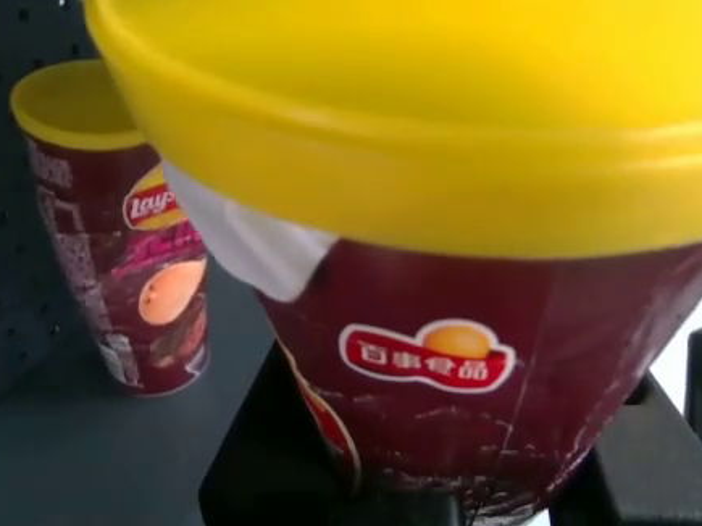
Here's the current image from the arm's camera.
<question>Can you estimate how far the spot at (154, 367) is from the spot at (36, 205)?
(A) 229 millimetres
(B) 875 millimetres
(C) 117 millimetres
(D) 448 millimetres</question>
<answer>(C) 117 millimetres</answer>
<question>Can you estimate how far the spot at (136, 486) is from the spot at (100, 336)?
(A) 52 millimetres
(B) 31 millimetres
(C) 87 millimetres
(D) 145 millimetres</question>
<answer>(C) 87 millimetres</answer>
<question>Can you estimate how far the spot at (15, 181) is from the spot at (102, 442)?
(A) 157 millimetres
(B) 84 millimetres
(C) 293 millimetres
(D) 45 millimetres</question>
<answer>(A) 157 millimetres</answer>
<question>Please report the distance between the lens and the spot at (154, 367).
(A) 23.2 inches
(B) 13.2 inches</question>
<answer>(B) 13.2 inches</answer>
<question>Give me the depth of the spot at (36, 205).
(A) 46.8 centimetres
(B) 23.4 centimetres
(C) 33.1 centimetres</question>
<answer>(C) 33.1 centimetres</answer>
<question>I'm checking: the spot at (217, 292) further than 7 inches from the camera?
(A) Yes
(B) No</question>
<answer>(A) Yes</answer>
